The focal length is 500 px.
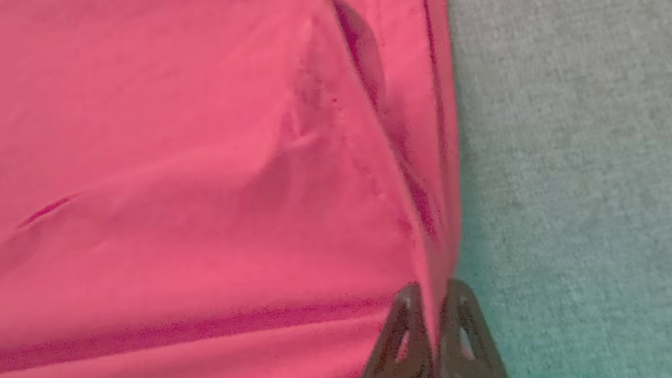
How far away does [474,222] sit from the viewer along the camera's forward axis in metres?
0.124

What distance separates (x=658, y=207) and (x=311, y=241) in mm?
87

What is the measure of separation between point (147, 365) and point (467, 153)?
98 mm

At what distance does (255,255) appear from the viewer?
0.132m

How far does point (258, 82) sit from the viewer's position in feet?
0.496

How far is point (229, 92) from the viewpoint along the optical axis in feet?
0.505

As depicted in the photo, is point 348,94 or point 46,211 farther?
point 46,211

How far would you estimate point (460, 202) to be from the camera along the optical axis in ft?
0.416

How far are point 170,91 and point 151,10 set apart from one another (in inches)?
1.17

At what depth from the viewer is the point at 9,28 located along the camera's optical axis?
19.0cm

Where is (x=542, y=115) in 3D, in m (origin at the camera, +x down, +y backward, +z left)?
(-0.020, -0.127, -0.054)

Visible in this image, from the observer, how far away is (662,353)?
10.3cm

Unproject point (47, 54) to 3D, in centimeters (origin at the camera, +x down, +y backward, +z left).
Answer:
(-4.2, -18.1, 9.0)

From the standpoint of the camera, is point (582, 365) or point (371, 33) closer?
point (582, 365)

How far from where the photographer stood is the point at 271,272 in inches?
5.09

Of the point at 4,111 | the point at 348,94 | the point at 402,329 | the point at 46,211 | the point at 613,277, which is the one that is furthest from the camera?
the point at 4,111

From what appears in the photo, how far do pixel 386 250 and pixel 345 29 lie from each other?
6.2 cm

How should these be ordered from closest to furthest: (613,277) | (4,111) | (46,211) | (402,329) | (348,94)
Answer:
(402,329), (613,277), (348,94), (46,211), (4,111)

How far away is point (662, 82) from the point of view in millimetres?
120

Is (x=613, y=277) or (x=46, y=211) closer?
(x=613, y=277)

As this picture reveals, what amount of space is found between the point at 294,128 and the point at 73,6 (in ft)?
0.315

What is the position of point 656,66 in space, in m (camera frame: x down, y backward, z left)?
(-0.033, -0.122, -0.083)
